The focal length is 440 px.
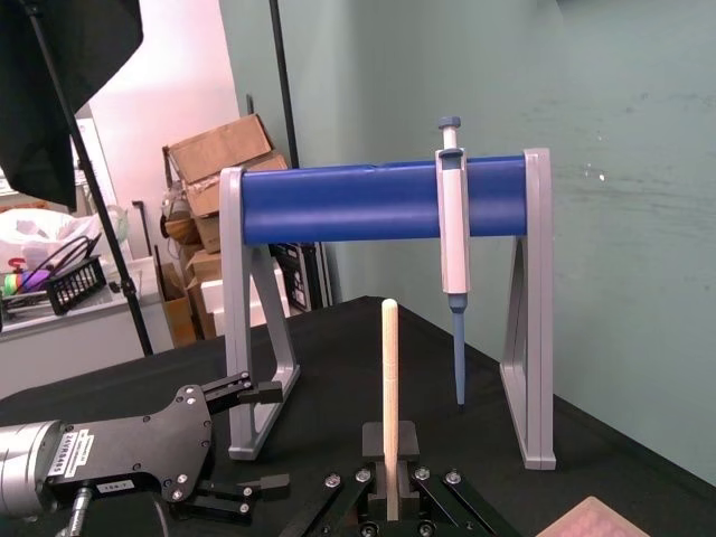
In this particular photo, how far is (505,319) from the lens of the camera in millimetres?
936

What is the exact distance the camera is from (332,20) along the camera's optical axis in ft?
4.218

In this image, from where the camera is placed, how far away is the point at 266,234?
0.414 meters

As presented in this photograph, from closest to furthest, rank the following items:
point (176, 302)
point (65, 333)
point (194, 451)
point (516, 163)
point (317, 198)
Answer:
point (194, 451) → point (516, 163) → point (317, 198) → point (65, 333) → point (176, 302)

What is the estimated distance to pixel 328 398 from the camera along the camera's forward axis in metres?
0.523

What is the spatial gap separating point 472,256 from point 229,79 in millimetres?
2000

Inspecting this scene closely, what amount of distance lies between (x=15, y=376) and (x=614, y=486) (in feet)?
4.025

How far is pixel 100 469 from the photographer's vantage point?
27.6cm

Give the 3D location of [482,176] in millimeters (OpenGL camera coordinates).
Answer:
(103, 85, -378)

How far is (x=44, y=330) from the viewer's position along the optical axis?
1025 millimetres

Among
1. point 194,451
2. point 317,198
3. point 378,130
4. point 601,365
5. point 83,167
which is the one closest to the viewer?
point 194,451

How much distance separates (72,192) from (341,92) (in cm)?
78.5

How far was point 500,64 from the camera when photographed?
0.791 metres

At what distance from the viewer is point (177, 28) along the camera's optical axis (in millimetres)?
2225

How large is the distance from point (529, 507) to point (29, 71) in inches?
45.31

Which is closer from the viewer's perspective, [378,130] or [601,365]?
[601,365]

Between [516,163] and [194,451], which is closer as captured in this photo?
[194,451]

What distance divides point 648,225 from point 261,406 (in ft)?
1.917

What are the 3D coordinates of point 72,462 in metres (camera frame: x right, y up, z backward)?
(-0.185, -0.120, -0.279)

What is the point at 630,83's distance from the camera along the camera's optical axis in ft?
1.980

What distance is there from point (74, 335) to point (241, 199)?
89.8cm

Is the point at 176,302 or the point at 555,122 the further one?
the point at 176,302

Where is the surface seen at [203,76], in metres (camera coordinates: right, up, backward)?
(-0.850, 1.063, -2.335)
